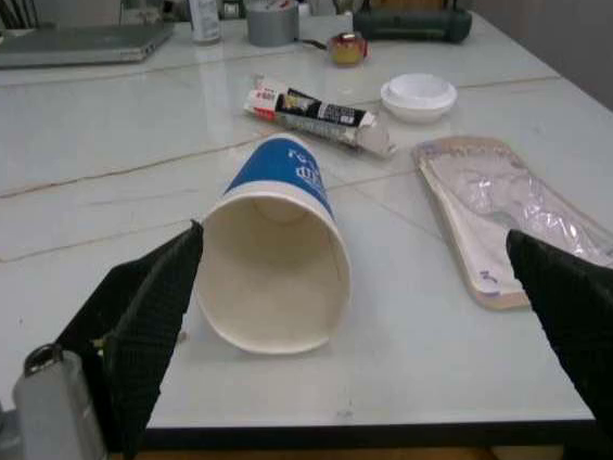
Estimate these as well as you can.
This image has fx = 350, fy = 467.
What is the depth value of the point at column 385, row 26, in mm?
About 647 mm
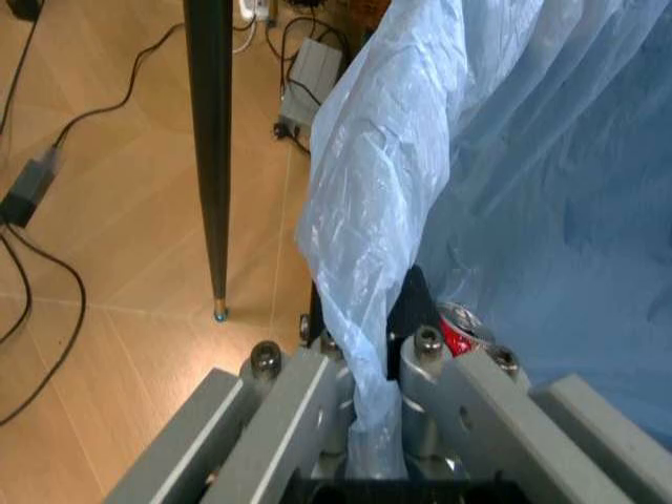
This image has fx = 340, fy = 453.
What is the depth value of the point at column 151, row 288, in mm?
About 835 mm
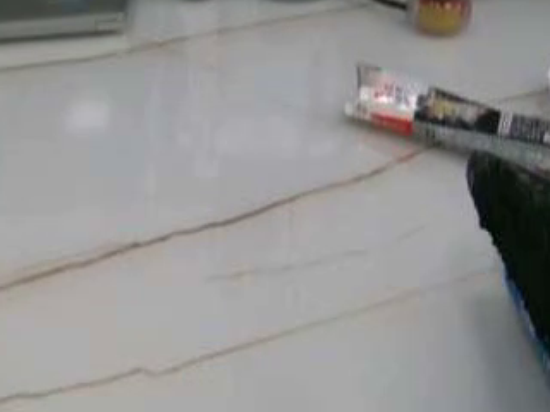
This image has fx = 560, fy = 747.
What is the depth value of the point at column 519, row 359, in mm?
About 342 mm
